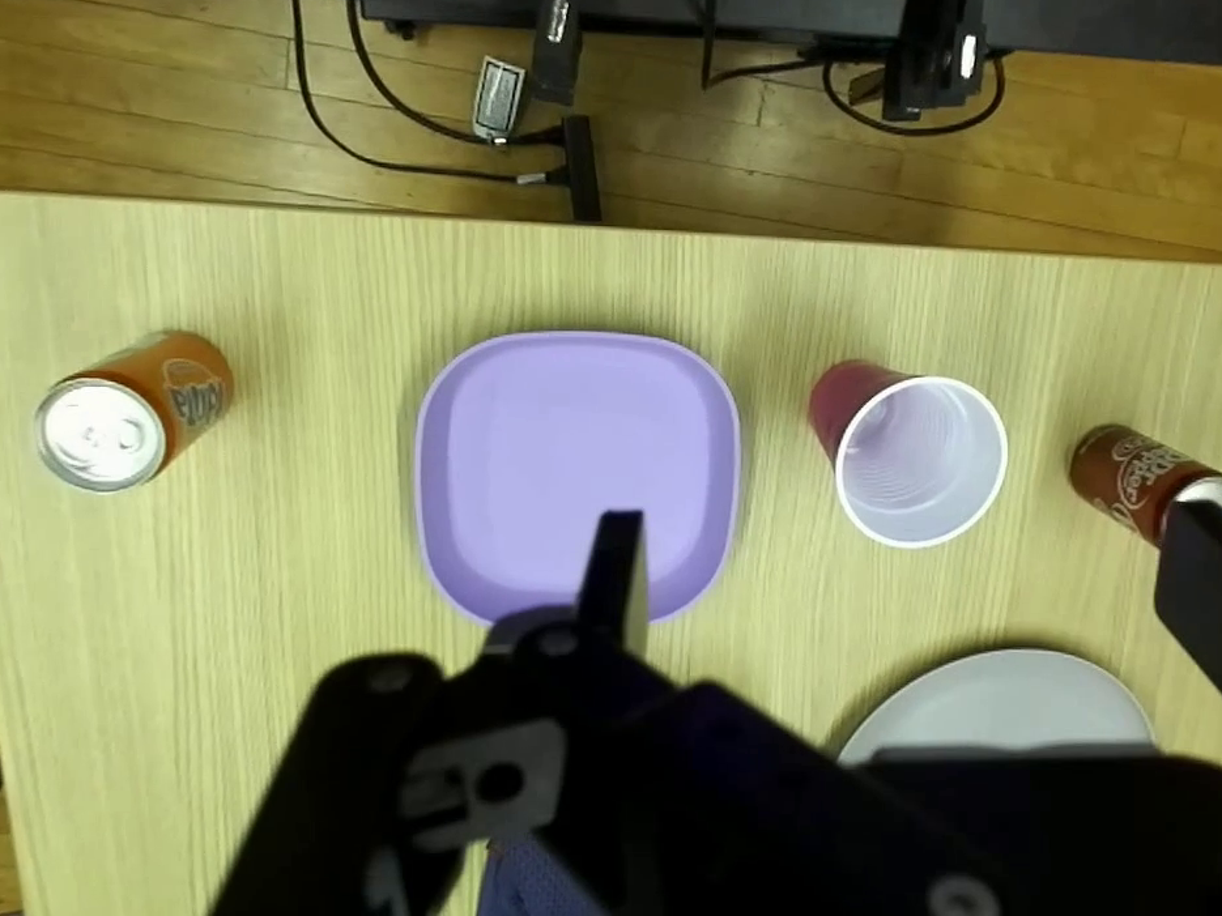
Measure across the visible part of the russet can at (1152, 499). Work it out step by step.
Physical size ≈ 5.5 cm
Endpoints: (1136, 531), (1177, 450)
Apparent size = √((1177 - 1136)² + (531 - 450)²) = 91 px
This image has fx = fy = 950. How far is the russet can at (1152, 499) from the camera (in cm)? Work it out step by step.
Distance from the camera = focal length · physical size / apparent size = 950 · 5.5 / 91 = 57.4 cm
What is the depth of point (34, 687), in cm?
55.7
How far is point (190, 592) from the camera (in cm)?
55.7
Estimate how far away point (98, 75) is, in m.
1.111
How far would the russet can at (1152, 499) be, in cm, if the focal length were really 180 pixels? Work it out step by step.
Distance from the camera = focal length · physical size / apparent size = 180 · 5.5 / 91 = 10.9 cm
